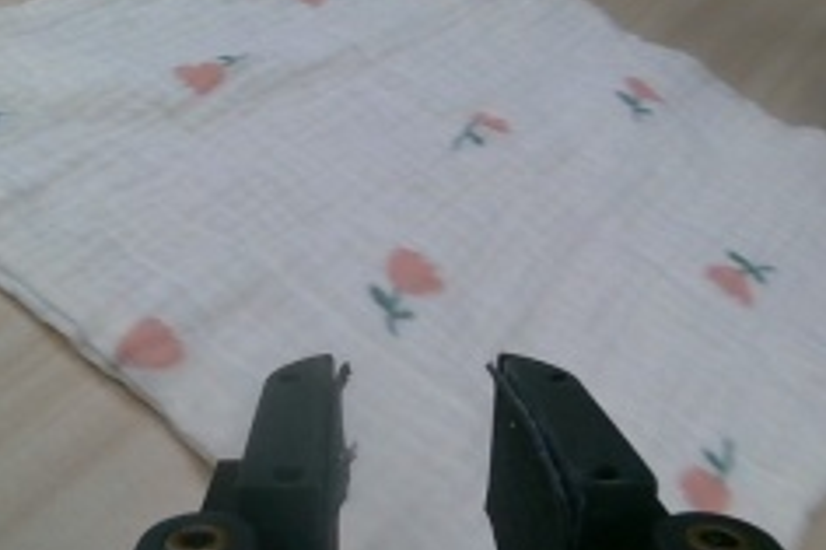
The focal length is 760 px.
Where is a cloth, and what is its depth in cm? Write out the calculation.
Position in the image: (442, 197)
Edge pixels: (11, 4), (805, 516)
Apparent size = √((805 - 11)² + (516 - 4)²) = 945 px
Actual size ≈ 28.5 cm
Depth = focal length × actual size / apparent size = 760 × 28.5 / 945 = 22.9 cm
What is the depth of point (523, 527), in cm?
8.8
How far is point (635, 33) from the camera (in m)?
0.33
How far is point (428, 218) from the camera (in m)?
0.23
